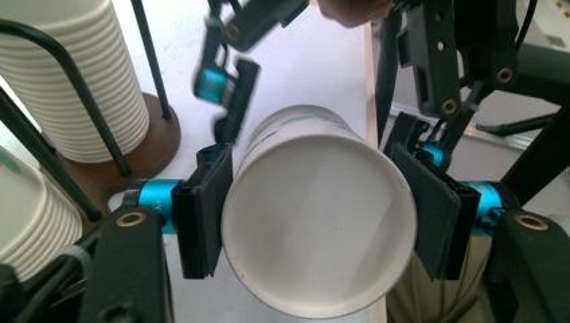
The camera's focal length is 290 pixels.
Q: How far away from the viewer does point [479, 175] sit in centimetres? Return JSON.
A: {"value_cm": 106.3}
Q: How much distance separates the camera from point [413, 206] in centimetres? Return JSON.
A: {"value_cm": 8.2}
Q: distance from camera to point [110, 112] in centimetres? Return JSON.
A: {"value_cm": 19.8}
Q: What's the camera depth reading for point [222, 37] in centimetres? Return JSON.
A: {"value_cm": 11.5}
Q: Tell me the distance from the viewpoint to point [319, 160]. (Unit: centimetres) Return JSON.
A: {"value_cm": 8.0}
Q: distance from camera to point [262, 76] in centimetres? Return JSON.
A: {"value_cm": 32.9}
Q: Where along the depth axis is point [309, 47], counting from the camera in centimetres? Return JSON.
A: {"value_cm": 37.5}
